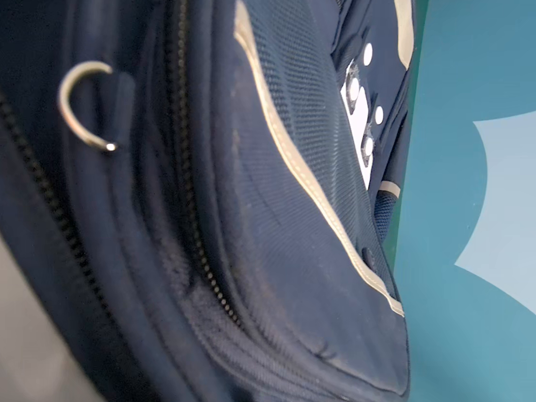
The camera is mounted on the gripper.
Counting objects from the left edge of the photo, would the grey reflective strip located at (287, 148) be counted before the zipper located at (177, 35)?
no
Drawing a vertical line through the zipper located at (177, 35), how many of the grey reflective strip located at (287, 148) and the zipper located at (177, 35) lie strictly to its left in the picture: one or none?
none
